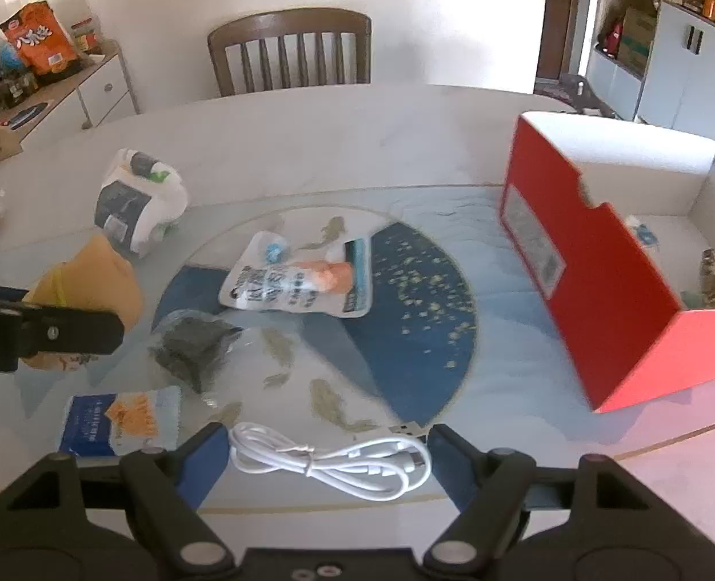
Farther one, the surface at 299,209 or the open red box @ 619,306?
Answer: surface at 299,209
Which is the more distant of the surface at 660,120 and the round table @ 397,130?
Answer: surface at 660,120
Between the surface at 446,105 and the surface at 515,52, which is further from where the shot was taken?
Answer: surface at 515,52
distance from camera to the surface at 75,185? (in cm) No need to be exact. Digits only.
Answer: 46
Report the depth value at the surface at 282,309. (in cm) No need to be exact. Digits only.
Answer: 30
Give me the range from the camera to the surface at 262,438. (in cm) No need to be exact. Digits only.
Answer: 13
If you stretched a string from the surface at 299,209 straight to the open red box @ 619,306, how long would it be? (in cm) No need to be exact. Digits only.
Answer: 28
